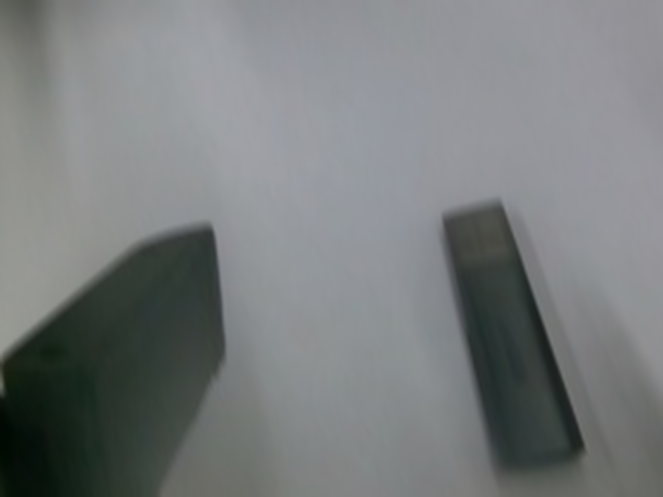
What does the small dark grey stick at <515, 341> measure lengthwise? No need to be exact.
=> Approx. 6 centimeters.
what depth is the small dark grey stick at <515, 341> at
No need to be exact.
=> Approx. 14 centimeters.
